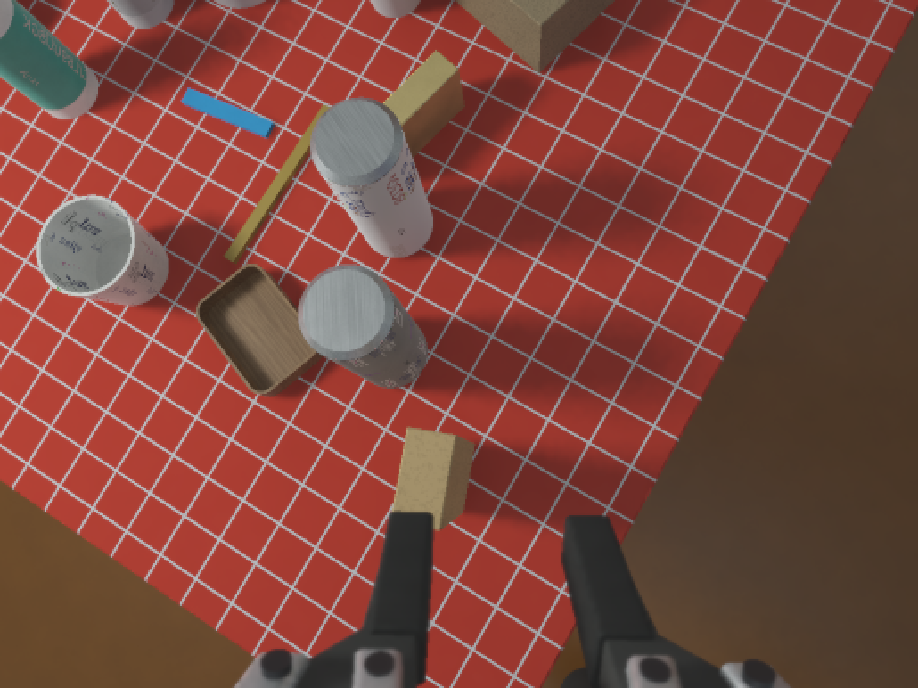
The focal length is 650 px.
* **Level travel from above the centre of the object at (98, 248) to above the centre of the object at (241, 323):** 12.1 cm
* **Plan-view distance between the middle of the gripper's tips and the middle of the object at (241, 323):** 21.9 cm
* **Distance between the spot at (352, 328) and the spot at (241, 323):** 18.2 cm
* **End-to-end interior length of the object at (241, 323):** 8.4 cm
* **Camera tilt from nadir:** 12°
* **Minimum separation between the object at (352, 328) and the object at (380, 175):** 4.4 cm
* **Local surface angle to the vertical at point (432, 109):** 1°
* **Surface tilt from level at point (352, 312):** 0°
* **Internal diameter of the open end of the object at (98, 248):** 6.8 cm
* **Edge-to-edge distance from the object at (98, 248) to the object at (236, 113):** 10.7 cm
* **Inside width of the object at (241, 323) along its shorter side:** 5.7 cm
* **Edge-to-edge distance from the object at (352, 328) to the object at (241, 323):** 2.5 cm
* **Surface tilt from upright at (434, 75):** 89°
